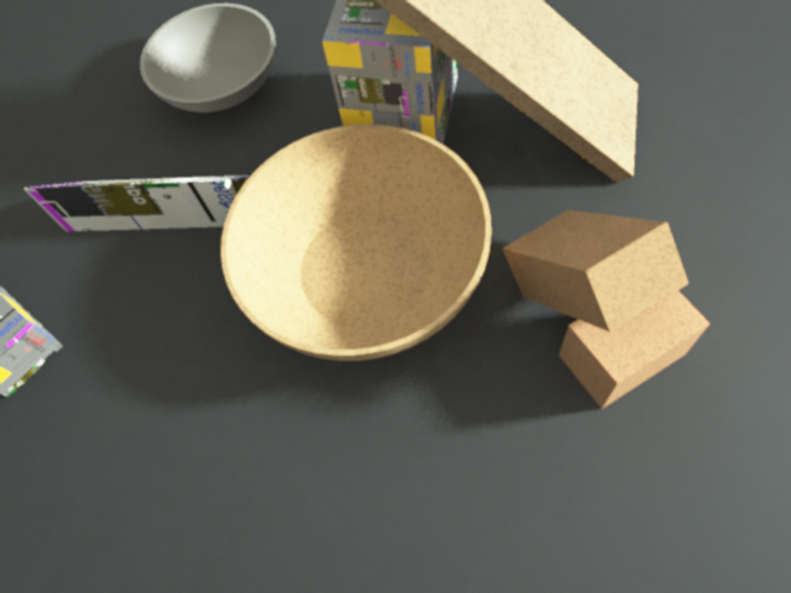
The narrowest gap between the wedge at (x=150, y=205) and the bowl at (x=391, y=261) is 12 mm.
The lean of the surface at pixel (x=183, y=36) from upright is 30 degrees.
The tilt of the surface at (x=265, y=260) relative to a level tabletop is 44 degrees.
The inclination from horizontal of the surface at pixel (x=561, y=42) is 41 degrees.
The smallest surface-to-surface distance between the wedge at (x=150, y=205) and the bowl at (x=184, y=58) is 47 mm.
